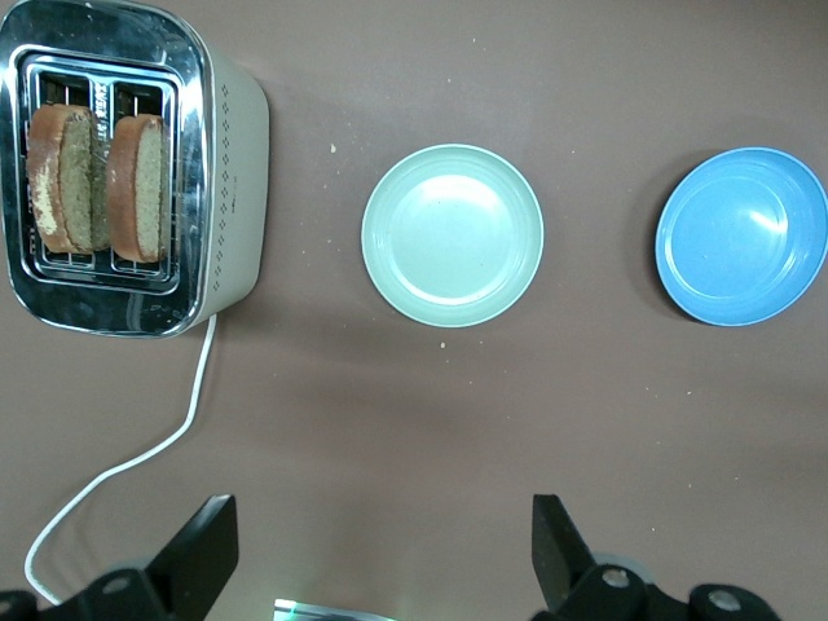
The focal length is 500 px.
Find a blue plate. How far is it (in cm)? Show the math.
Position in the image: (743, 227)
Edge pixels: (741, 149), (741, 325)
Span in pixels = 325 - 149 = 176 px
True span ≈ 19.8 cm
Distance from the camera = focal length * true span / span in pixels = 500 * 19.8 / 176 = 56.2 cm
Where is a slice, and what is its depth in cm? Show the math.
Position in the image: (136, 216)
Edge pixels: (133, 117), (139, 262)
Span in pixels = sqrt((139 - 133)^2 + (262 - 117)^2) = 145 px
True span ≈ 9.9 cm
Distance from the camera = focal length * true span / span in pixels = 500 * 9.9 / 145 = 34.1 cm
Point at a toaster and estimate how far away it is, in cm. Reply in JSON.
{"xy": [119, 58], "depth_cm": 35.3}
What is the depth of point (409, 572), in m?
0.663
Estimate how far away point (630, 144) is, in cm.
55.3
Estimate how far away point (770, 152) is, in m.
0.539
